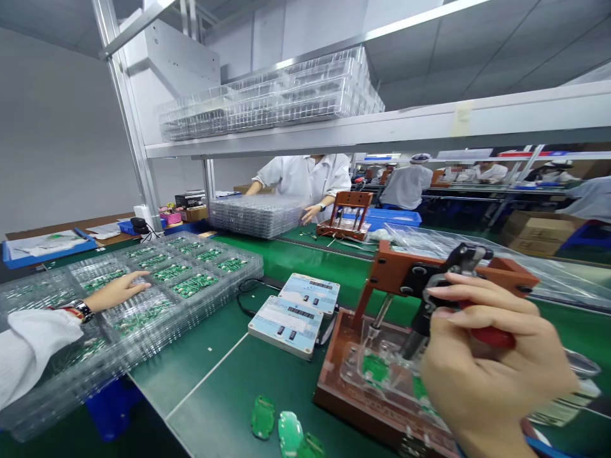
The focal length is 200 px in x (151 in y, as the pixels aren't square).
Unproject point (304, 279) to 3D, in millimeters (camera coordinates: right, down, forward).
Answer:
(-10, 175, 556)

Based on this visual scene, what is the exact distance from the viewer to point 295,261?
1490mm

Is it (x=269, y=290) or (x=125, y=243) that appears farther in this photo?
(x=125, y=243)

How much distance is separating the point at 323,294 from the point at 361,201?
0.633 m

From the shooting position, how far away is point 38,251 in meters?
0.466

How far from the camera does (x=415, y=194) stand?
4.108m

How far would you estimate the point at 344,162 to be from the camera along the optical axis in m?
1.261

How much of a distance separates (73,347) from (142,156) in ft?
2.407

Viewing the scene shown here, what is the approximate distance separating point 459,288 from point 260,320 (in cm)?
32.8

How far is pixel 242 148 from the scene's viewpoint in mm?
464

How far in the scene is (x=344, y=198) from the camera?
3.255 feet

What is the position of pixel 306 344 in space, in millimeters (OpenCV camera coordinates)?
(-4, 264, 367)

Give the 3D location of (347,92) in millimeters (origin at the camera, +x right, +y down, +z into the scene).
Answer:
(57, -280, 346)

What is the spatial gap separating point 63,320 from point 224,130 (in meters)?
0.557

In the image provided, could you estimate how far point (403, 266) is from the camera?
11.83 inches

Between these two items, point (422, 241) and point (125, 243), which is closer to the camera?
point (125, 243)

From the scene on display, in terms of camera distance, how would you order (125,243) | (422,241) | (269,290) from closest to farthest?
(269,290)
(125,243)
(422,241)

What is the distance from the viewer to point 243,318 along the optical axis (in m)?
0.431

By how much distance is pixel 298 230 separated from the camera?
1.078 m

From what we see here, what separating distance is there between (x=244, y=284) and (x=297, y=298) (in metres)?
0.134

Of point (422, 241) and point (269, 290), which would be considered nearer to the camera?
point (269, 290)

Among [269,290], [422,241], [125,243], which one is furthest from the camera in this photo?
[422,241]

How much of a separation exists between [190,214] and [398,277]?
105.5 cm
